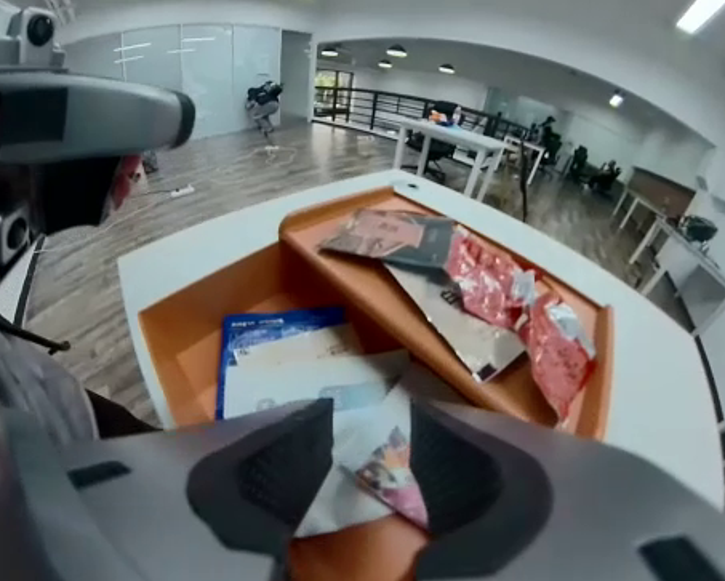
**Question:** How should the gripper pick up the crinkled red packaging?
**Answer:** Pinch it gently by an edge.

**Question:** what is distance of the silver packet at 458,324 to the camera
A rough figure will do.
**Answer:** Along the camera's viewing axis, the silver packet at 458,324 is 120 mm out.

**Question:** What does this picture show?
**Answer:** It shows a gripper above orange-brown trays of assorted packets on a white table in a large open room.

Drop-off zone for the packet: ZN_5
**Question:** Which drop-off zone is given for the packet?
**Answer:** The drop-off zone for the packet is ZN_5.

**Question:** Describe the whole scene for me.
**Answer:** A gripper reaches over a white table holding orange-brown trays with flat packets and crinkled red packaging in them. Behind the table is a large room with a wood-look floor, white tables, chairs and a dark railing. Lights hang from the ceiling in the background.

